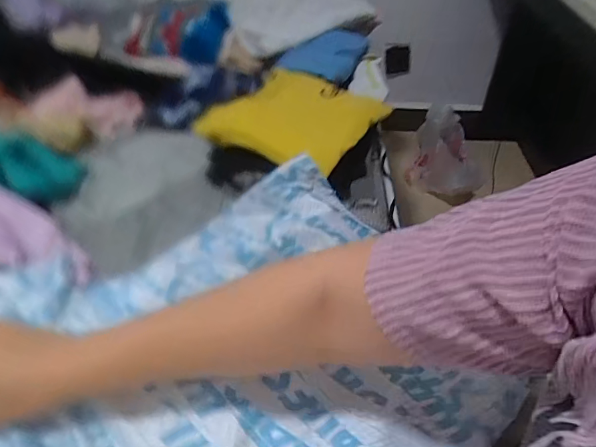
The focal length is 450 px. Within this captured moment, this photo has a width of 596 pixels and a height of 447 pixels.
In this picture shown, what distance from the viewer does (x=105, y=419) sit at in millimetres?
413

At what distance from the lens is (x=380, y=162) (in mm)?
752

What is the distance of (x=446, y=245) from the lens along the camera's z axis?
301 millimetres

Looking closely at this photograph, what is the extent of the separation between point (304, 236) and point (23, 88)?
26.01 inches

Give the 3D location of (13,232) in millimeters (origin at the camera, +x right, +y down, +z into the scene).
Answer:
(-354, 11, 559)

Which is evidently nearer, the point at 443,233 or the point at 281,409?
the point at 443,233

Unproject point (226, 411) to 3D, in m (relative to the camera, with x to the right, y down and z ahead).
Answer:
(-0.068, 0.178, 0.424)

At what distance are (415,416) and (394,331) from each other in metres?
0.162

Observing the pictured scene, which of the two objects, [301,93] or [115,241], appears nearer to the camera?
[115,241]

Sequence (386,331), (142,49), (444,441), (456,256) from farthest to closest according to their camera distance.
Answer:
(142,49), (444,441), (386,331), (456,256)

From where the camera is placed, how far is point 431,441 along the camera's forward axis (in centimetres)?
42.1

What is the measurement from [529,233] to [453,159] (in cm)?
121.7

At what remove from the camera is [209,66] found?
0.875 m

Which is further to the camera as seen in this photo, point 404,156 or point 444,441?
point 404,156

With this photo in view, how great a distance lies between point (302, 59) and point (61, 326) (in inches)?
26.56

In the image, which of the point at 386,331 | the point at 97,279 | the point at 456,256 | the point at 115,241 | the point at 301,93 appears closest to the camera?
the point at 456,256

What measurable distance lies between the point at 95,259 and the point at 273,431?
323 millimetres

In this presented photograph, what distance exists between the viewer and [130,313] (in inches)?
20.28

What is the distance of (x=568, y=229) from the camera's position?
0.241m

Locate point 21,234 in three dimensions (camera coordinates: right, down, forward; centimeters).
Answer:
(-34.6, 1.4, 56.0)

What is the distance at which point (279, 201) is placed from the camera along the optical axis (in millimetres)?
598

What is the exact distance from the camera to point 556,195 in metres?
0.266

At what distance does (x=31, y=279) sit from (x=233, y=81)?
0.559m
